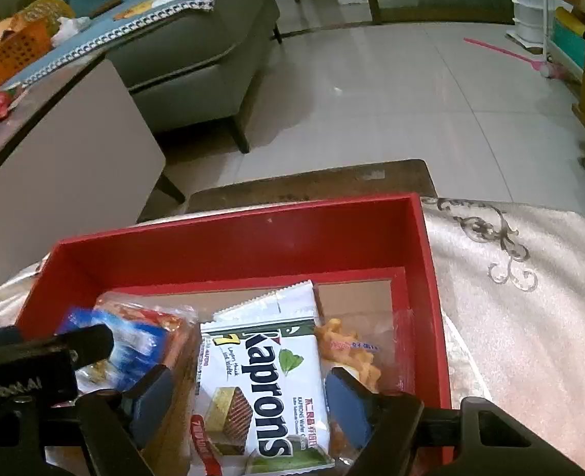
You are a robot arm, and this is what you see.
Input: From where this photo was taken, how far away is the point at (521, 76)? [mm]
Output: 960 mm
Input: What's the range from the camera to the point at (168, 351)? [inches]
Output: 9.0 in
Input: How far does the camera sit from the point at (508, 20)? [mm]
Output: 1292 mm
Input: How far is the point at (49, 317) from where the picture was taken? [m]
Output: 0.253 m
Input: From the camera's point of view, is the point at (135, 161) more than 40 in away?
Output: no
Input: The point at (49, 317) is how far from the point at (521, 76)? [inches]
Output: 50.7 in
